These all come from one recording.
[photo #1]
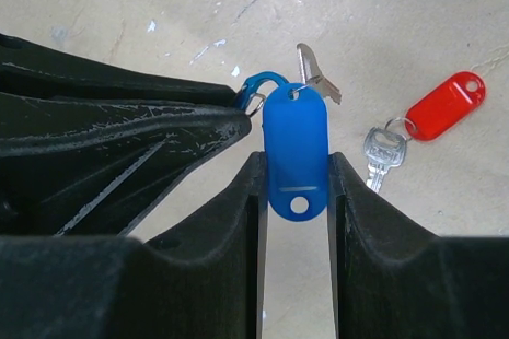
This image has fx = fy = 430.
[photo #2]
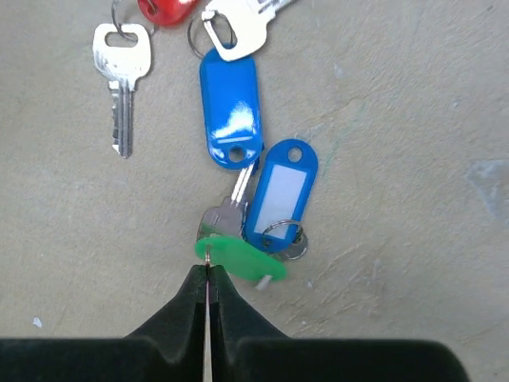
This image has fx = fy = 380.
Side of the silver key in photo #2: left.
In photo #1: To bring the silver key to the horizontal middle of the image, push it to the left.
